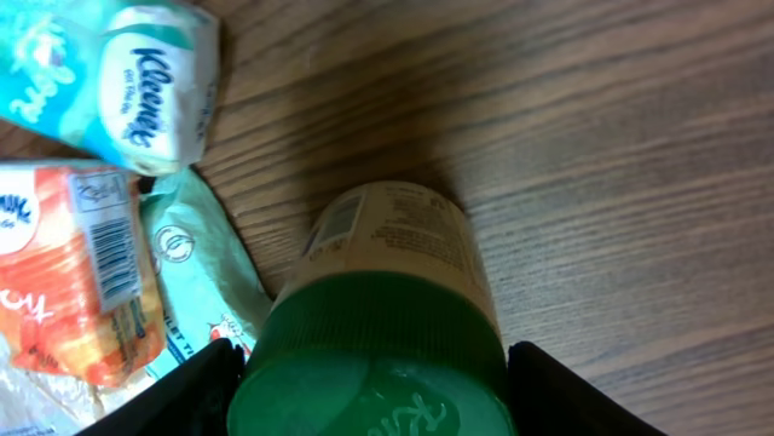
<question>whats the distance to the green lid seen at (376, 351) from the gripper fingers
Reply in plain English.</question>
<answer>The separation between the fingertips and the green lid seen at (376, 351) measures 1.1 in.</answer>
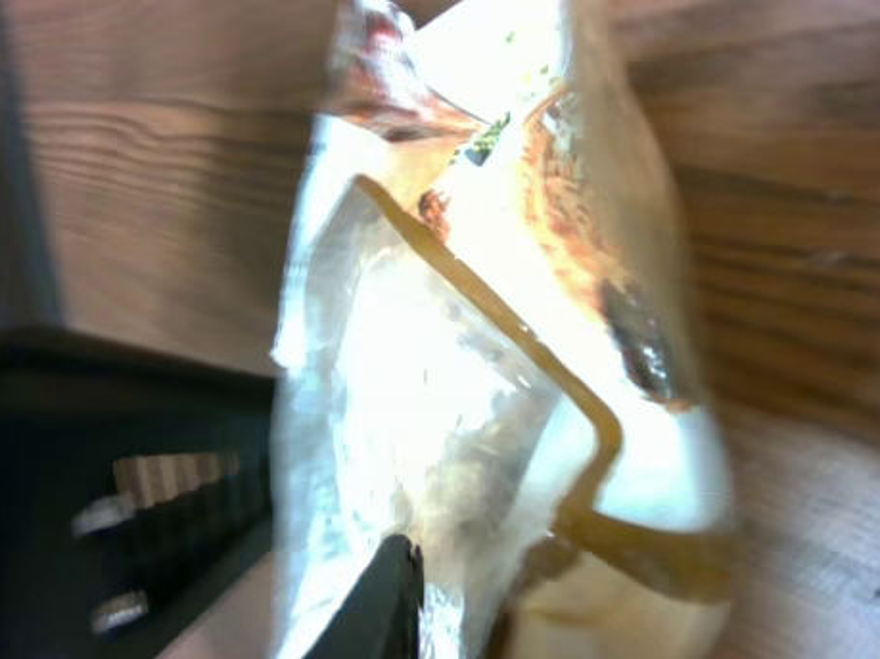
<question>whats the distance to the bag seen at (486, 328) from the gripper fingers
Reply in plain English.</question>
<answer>The separation between the fingertips and the bag seen at (486, 328) measures 1.8 in.</answer>
